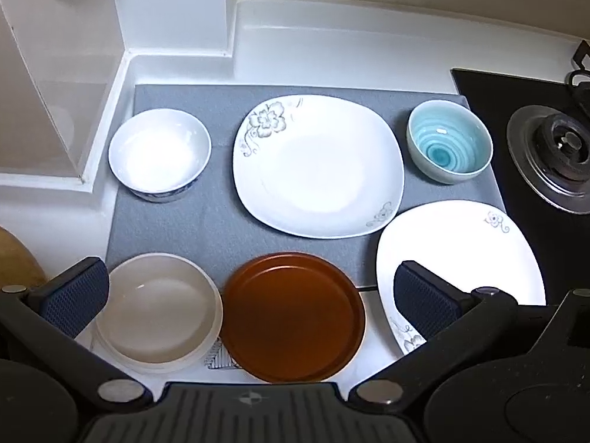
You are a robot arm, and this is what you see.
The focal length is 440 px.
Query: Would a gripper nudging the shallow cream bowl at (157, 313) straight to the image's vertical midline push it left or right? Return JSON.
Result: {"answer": "right"}
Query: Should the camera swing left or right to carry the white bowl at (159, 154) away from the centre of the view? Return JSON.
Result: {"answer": "right"}
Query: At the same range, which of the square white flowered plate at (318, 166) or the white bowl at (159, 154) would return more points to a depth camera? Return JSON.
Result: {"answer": "the square white flowered plate"}
